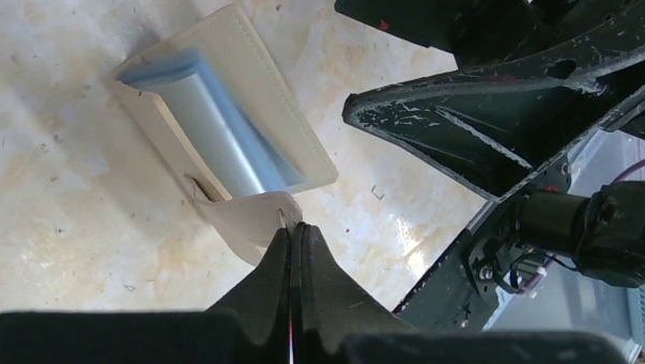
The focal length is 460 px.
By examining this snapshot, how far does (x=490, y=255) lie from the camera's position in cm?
46.8

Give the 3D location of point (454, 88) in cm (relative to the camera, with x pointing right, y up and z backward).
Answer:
(5.0, 3.6, -17.8)

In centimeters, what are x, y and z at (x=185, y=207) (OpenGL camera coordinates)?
(-7.8, -1.5, -26.0)

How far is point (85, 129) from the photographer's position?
219 mm

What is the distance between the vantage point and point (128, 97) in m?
0.220

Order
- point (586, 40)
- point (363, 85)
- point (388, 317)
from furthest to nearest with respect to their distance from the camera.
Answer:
1. point (363, 85)
2. point (586, 40)
3. point (388, 317)

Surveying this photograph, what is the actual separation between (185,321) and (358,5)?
0.238 metres

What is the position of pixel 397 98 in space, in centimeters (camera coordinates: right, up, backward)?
(2.9, 3.3, -18.3)

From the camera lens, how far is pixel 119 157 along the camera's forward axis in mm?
232

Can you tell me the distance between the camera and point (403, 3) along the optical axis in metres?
0.247

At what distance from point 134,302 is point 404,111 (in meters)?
0.178

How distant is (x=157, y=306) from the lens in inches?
10.23

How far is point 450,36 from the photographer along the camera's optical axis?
0.264 m

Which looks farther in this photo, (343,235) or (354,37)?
(343,235)

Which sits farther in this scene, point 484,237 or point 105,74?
point 484,237

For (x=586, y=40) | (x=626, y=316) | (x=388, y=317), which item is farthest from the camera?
(x=626, y=316)

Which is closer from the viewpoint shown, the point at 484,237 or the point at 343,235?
the point at 343,235

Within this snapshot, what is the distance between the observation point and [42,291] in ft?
0.717

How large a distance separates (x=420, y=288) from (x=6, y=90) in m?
0.345

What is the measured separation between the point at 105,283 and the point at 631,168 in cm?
72.9

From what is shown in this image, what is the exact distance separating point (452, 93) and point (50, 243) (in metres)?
0.197

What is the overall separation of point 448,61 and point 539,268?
29.6cm

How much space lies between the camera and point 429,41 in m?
0.265
